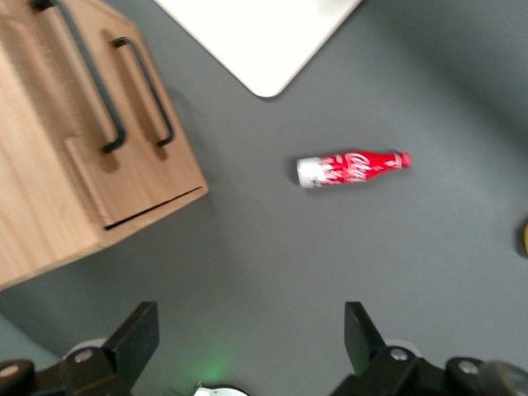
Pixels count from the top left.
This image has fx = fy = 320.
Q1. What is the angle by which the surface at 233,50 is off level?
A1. 1 degree

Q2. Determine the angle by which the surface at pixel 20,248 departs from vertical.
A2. 89 degrees

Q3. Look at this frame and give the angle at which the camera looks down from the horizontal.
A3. 75 degrees

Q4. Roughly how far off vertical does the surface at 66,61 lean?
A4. 8 degrees

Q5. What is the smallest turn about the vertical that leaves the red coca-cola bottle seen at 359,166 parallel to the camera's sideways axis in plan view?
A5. 9 degrees

